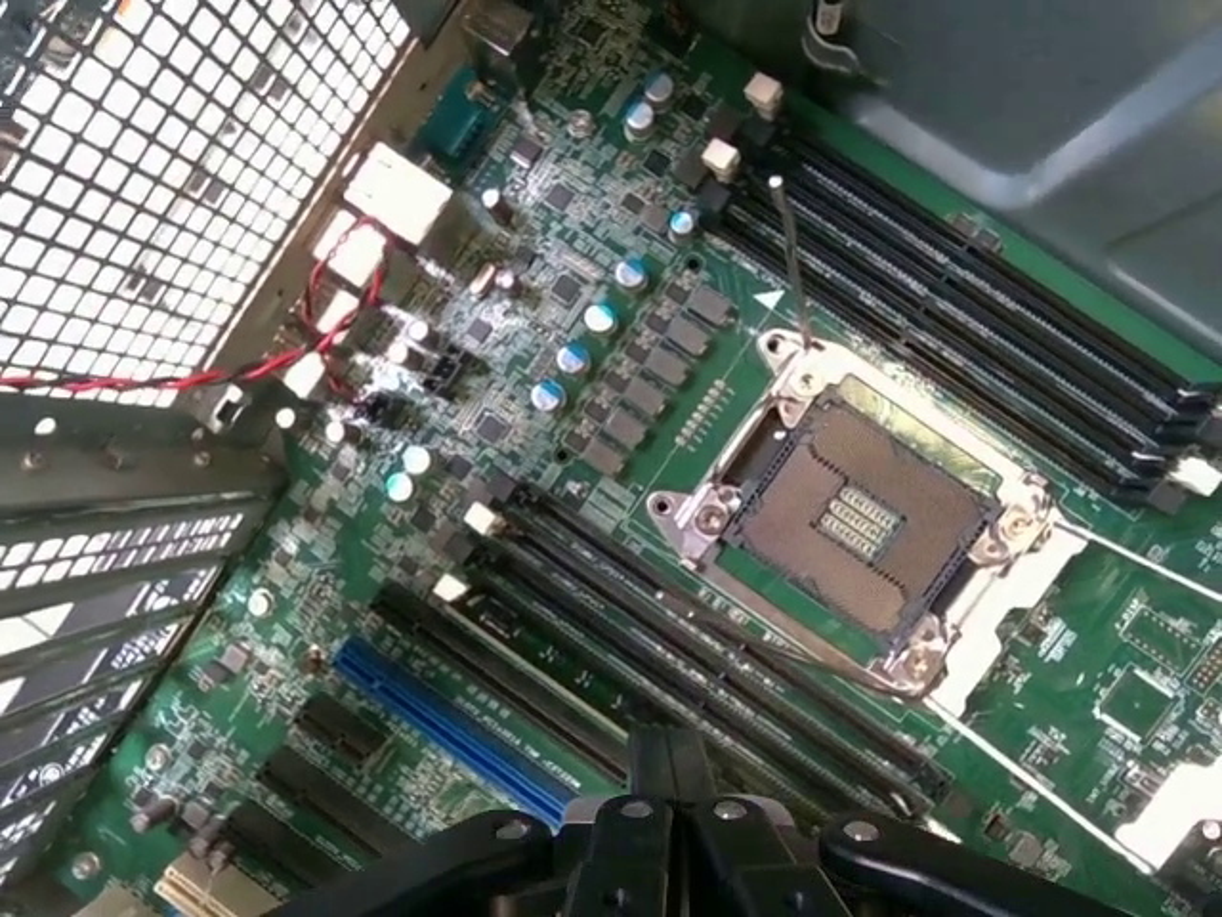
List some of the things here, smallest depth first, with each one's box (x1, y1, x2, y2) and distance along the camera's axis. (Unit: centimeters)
black RAM slot: [739, 199, 1161, 466], 20.2 cm
black PCIe slot: [789, 134, 1195, 407], 20.3 cm
black PCIe slot: [718, 212, 1153, 502], 20.3 cm
black PCIe slot: [789, 168, 1201, 445], 20.4 cm
blue-topped capacitor: [668, 210, 697, 243], 20.7 cm
blue-topped capacitor: [615, 256, 649, 292], 20.8 cm
blue-topped capacitor: [622, 101, 657, 141], 20.8 cm
blue-topped capacitor: [582, 298, 619, 334], 20.9 cm
blue-topped capacitor: [556, 342, 592, 374], 21.0 cm
blue-topped capacitor: [531, 378, 567, 413], 21.0 cm
black PCIe slot: [372, 585, 628, 783], 21.3 cm
blue PCIe slot: [332, 638, 573, 829], 21.4 cm
black PCIe slot: [472, 567, 840, 825], 21.4 cm
black RAM slot: [221, 800, 348, 888], 21.7 cm
green motherboard: [53, 0, 1222, 917], 21.8 cm
black RAM slot: [294, 693, 388, 764], 21.8 cm
black RAM slot: [258, 747, 416, 856], 22.2 cm

